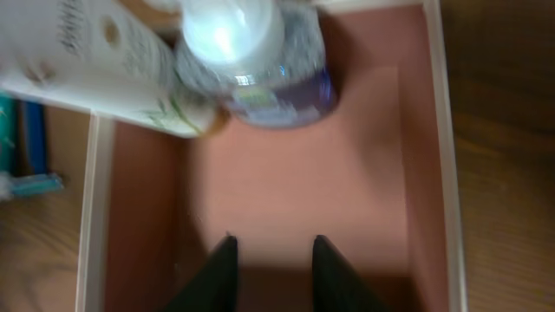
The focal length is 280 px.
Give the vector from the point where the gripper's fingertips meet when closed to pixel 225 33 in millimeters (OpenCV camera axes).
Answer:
(-19, -83, 15)

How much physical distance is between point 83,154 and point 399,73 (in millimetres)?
301

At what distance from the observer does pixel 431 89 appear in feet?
0.449

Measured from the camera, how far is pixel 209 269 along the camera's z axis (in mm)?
69

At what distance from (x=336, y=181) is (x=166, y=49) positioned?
148 mm

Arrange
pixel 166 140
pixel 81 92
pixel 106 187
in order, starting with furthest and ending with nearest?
pixel 166 140, pixel 106 187, pixel 81 92

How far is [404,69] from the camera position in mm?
203

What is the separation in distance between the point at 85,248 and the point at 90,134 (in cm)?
15.4

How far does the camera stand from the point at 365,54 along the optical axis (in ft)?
0.659

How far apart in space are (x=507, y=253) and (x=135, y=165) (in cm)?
26.1

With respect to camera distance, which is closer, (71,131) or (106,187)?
(106,187)

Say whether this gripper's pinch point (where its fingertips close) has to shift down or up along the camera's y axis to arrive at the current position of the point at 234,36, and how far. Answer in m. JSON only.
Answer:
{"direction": "up", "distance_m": 0.081}

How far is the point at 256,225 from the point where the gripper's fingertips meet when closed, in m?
0.138

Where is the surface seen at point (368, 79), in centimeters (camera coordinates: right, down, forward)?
(7.4, -6.0, 22.2)

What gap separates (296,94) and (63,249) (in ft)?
0.914

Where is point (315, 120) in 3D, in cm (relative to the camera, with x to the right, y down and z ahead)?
(3.1, -2.6, 21.9)

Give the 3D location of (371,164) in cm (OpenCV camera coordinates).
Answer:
(7.3, 0.7, 21.3)

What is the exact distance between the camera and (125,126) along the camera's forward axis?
18.2 centimetres

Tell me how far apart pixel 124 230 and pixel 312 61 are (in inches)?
6.46

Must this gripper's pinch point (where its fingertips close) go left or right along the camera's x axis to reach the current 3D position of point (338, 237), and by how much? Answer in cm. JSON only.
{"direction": "right", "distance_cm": 4.9}

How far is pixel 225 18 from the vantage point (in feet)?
0.355

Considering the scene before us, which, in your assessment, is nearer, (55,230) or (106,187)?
(106,187)

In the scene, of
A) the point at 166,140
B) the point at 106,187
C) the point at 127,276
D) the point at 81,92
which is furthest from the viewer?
the point at 166,140

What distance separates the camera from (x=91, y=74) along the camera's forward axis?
0.379 feet

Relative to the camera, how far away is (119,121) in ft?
0.579

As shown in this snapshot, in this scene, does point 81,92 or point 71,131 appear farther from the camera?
point 71,131

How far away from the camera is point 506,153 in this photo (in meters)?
0.194
